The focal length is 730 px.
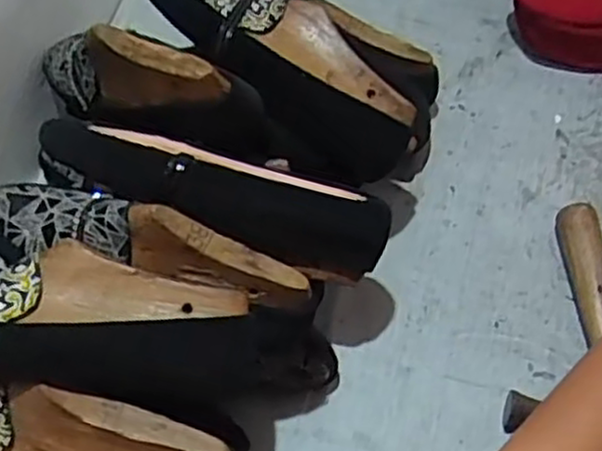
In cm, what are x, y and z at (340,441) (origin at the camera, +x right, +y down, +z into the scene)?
(3.2, 17.6, 58.5)

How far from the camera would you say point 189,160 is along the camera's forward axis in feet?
1.691

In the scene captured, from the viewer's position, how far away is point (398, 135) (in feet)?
1.982

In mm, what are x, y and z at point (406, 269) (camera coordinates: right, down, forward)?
(96, 40, 664)

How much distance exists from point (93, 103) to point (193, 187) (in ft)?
0.525

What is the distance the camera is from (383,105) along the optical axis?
0.598 meters

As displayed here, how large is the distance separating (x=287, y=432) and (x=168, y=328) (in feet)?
0.566

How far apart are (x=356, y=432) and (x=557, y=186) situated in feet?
1.025

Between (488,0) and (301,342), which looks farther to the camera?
(488,0)

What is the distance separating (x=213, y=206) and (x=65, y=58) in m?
0.218

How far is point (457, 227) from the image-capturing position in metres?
0.687

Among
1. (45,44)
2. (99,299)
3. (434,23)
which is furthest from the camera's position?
(434,23)

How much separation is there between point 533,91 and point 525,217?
0.152m

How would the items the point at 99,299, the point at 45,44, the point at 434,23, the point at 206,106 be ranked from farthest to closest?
the point at 434,23 > the point at 45,44 > the point at 206,106 > the point at 99,299

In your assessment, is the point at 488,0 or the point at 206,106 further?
the point at 488,0

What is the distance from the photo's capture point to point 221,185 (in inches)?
20.53

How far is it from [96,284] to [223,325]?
84 millimetres

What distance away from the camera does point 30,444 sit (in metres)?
0.469

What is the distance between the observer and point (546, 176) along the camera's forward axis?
708 mm

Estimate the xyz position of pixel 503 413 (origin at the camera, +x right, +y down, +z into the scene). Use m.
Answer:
(0.165, 0.153, 0.575)

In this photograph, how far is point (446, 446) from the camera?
0.579 meters

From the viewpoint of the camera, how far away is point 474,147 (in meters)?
0.730
